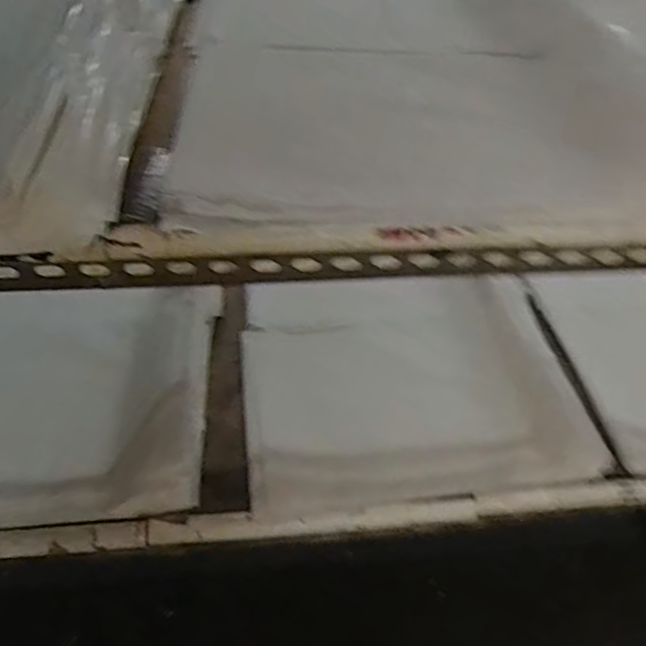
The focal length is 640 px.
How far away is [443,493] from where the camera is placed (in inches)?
25.58

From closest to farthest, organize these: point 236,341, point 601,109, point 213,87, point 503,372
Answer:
point 601,109, point 213,87, point 503,372, point 236,341

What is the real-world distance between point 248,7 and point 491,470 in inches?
19.81

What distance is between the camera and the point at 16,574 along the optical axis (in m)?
0.928

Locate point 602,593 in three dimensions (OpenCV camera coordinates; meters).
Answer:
(0.426, 0.412, 0.957)

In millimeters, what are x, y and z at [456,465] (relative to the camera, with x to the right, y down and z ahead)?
(142, 151, 669)

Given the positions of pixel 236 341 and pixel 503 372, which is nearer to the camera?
pixel 503 372

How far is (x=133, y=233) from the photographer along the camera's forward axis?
35.9cm

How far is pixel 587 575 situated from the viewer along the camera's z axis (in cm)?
95.5

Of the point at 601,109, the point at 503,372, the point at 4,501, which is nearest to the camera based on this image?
the point at 601,109

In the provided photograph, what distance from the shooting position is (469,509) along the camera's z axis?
629mm

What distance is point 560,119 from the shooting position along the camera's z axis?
17.37 inches

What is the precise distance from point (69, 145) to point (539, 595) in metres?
0.913

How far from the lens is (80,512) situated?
2.098ft

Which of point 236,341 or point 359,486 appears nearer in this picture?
point 359,486

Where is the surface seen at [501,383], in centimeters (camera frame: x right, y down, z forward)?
(20.3, 6.9, 71.4)

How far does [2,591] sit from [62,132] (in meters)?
0.796

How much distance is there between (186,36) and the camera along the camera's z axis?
58.5 centimetres

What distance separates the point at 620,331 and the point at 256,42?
561 mm

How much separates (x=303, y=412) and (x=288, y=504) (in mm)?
107

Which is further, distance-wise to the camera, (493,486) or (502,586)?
(502,586)

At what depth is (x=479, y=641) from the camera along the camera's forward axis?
95.7cm

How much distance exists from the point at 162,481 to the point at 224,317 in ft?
0.857
